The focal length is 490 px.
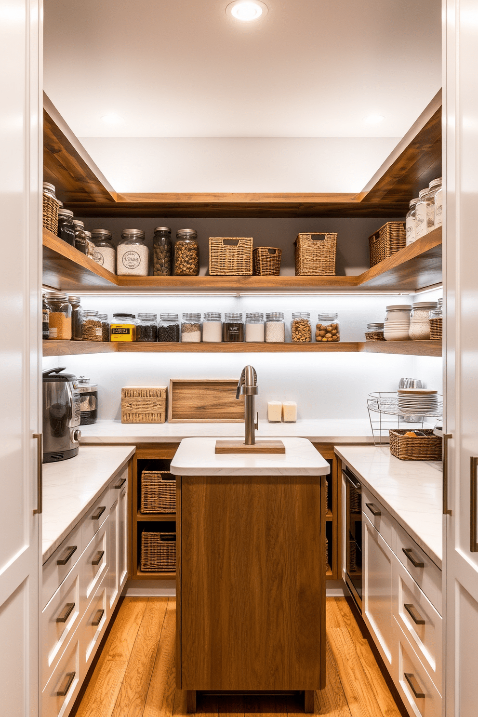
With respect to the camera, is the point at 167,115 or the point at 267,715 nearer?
the point at 267,715

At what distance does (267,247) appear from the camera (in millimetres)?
3078

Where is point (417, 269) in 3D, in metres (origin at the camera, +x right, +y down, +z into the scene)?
(0.88, -0.44, 2.42)

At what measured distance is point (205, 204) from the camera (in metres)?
3.00

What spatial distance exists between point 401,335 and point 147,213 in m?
1.80

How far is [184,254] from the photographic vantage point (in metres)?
3.07

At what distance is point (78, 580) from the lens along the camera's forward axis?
1.77 m

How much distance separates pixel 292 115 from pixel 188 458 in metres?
2.20

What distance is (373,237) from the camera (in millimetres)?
3049

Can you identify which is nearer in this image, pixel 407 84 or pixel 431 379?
pixel 407 84

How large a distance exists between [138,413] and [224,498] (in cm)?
149

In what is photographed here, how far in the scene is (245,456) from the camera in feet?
6.57

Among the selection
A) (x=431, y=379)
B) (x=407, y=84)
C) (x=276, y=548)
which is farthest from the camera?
(x=431, y=379)

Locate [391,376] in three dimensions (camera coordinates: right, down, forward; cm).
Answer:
(104, 12, 336)

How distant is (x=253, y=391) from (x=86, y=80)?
1.89 metres

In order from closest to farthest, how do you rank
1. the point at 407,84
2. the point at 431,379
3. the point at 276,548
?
1. the point at 276,548
2. the point at 407,84
3. the point at 431,379

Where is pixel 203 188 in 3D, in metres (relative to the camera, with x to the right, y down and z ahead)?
(-0.24, -1.15, 3.30)

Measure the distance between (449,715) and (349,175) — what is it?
9.83 feet

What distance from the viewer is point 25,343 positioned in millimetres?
1142

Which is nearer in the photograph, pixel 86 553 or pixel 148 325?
pixel 86 553

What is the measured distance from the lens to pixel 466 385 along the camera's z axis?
109 centimetres

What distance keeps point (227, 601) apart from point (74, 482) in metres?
0.80

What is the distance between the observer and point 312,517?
1843mm
